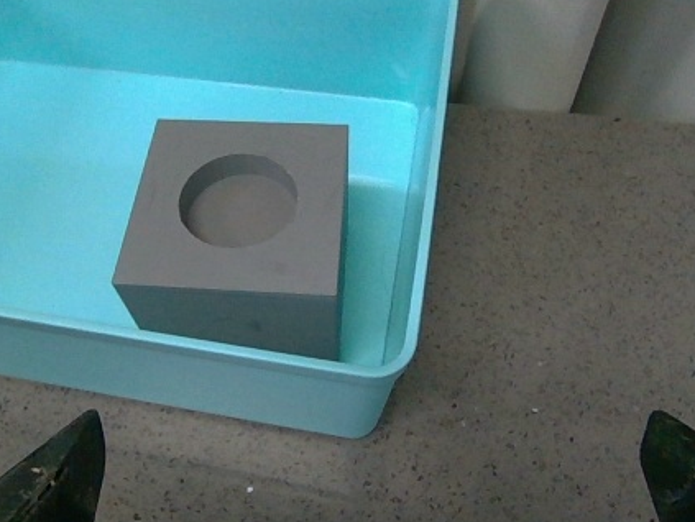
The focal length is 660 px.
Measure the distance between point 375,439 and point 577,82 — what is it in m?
0.256

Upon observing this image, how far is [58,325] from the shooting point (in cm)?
22.2

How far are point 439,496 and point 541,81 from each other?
256 mm

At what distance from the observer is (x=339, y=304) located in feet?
0.911

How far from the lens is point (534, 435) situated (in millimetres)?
305

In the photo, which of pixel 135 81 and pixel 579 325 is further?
pixel 135 81

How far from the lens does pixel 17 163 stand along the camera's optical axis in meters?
0.391

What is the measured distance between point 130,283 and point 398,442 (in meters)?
0.141

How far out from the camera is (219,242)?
27.6cm

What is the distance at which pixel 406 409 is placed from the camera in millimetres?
311

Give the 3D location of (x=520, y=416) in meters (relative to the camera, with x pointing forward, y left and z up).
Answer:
(0.311, -0.081, -0.073)

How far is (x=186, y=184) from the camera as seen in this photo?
0.926 ft

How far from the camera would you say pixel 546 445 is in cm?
30.3

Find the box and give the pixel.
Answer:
(109, 322)

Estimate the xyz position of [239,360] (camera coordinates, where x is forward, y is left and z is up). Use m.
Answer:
(0.221, 0.037, -0.034)

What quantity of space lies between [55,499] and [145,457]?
234mm

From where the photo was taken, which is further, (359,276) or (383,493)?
(359,276)

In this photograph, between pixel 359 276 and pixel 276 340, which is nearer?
pixel 276 340
